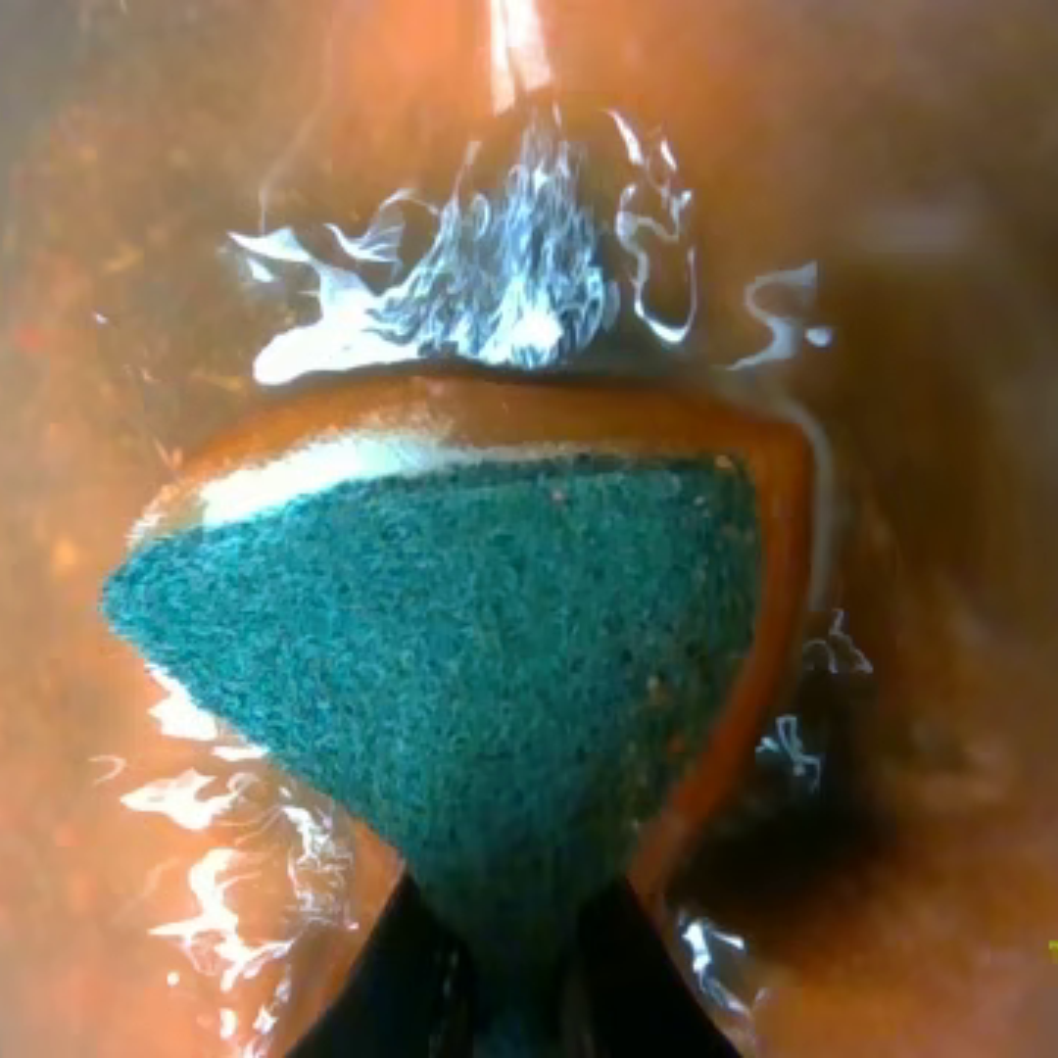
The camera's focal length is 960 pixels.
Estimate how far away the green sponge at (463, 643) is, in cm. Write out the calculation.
True size ≈ 3.7 cm
Edge pixels: (321, 788), (644, 459)
Size in pixels = √((644 - 321)² + (788 - 459)²) = 461 px
Distance from the camera = focal length · true size / size in pixels = 960 · 3.7 / 461 = 7.7 cm
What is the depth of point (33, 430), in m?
0.095
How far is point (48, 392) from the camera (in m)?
0.093
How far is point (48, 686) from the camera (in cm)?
10.4
